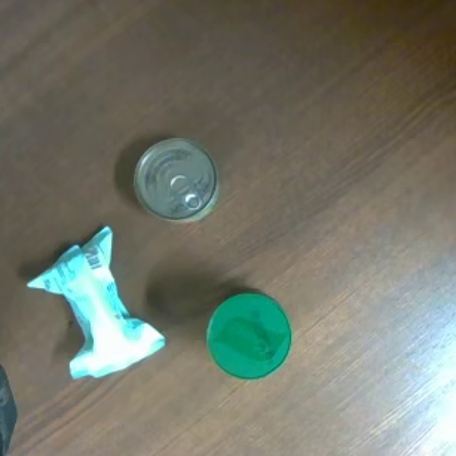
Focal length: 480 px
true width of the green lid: 6.4 cm
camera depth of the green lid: 37.0 cm
